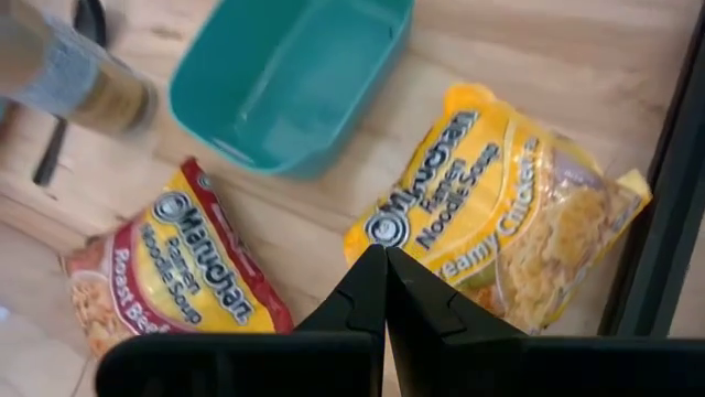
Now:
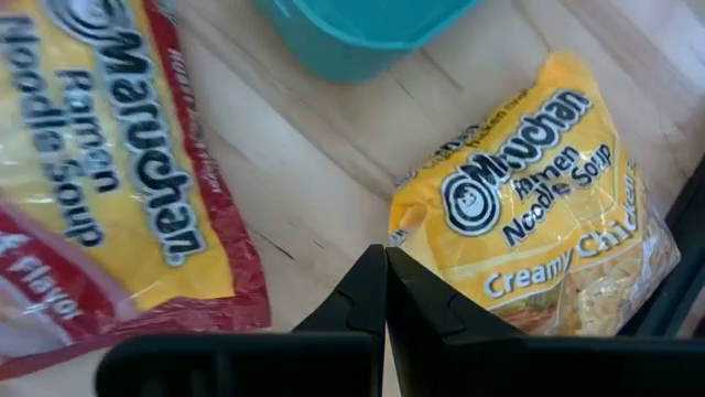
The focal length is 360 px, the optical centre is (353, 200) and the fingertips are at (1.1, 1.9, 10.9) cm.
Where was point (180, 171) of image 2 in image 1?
[229, 270]
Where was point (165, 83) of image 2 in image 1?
[211, 225]
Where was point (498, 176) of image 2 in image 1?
[406, 203]
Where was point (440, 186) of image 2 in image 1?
[363, 227]
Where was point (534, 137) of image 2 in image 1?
[432, 162]
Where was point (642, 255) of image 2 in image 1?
[546, 219]
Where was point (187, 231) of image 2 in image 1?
[241, 302]
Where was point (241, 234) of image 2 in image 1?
[272, 295]
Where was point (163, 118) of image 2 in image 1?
[214, 244]
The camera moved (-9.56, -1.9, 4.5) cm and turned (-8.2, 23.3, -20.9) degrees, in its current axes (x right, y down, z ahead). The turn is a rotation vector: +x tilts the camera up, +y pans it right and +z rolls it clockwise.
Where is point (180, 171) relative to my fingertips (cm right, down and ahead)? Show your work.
In image 1: (229, 270)
Lens distortion: small
With the camera's turn undone = (229, 270) rotated by (8.2, -23.3, 20.9) degrees = (18, 137)
Parallax in x = 18 − 180 = -162 px
Pixels from centre = 18 − 353 = -335 px
Depth = (focal length × move right − pixels from centre × move ahead) / parallax = (360 × (-9.56) − (-335) × 4.5) / (-162) = (-3441.6 − (-1507.5)) / (-162) = -1934.1 / (-162) = 11.9 cm
Right of the camera = (x − centre x) × depth / focal length = (180 − 353) × 11.9 / 360 = -5.7 cm
Down from the camera = (y − centre y) × depth / focal length = (171 − 200) × 11.9 / 360 = -1.0 cm
Offset = (right, down, depth) − fingertips = (-5.7, -1.0, 11.9) − (1.1, 1.9, 10.9) = (-6.8, -2.9, 1.0) cm
Between the fingers? no
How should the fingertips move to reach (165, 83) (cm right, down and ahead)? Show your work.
In image 1: (211, 225)
Lens distortion: small
With the camera's turn undone = (211, 225) rotated by (8.2, -23.3, 20.9) degrees = (7, 71)
Parallax in x = 7 − 165 = -158 px
Pixels from centre = 7 − 353 = -346 px
Depth = (focal length × move right − pixels from centre × move ahead) / parallax = (360 × (-9.56) − (-346) × 4.5) / (-158) = (-3441.6 − (-1557)) / (-158) = -1884.6 / (-158) = 11.9 cm
Right of the camera = (x − centre x) × depth / focal length = (165 − 353) × 11.9 / 360 = -6.2 cm
Down from the camera = (y − centre y) × depth / focal length = (83 − 200) × 11.9 / 360 = -3.9 cm
Offset = (right, down, depth) − fingertips = (-6.2, -3.9, 11.9) − (1.1, 1.9, 10.9) = (-7.3, -5.8, 1.0) cm
Between the fingers? no
